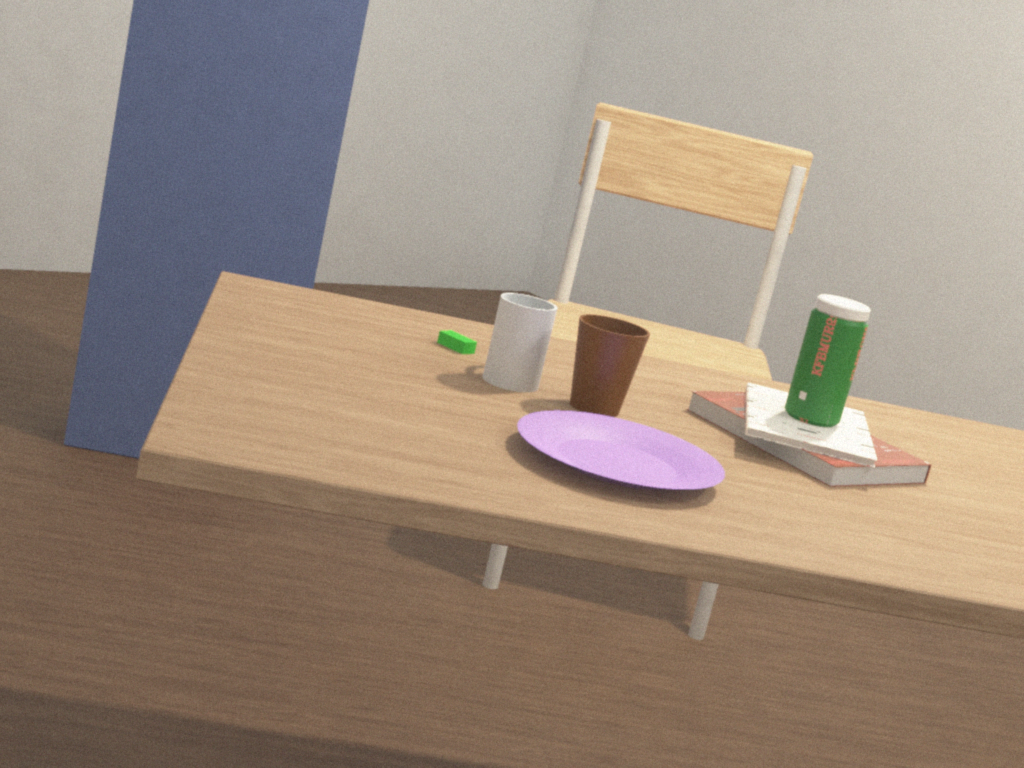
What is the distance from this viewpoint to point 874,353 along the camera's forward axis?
170.88 inches

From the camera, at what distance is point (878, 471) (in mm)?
1809

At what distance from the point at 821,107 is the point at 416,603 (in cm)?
235.1

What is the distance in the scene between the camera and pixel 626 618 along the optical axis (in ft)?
9.34

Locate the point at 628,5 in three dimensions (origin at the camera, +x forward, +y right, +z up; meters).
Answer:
(5.037, 0.371, 1.205)

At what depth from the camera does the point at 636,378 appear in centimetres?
204.4

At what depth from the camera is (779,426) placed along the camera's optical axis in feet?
6.01

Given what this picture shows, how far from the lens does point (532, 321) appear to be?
6.010 feet

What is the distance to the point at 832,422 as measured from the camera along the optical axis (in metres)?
1.87

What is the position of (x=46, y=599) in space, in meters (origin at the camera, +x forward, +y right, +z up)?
(2.412, -0.710, -0.328)

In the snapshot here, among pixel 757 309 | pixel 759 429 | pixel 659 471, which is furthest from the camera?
pixel 757 309

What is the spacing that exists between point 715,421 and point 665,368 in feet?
0.77

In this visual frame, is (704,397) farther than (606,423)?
Yes

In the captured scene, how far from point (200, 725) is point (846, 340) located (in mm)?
1014

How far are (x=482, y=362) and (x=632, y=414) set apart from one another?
204mm

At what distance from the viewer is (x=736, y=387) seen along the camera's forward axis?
2.12m

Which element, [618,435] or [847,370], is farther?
[847,370]
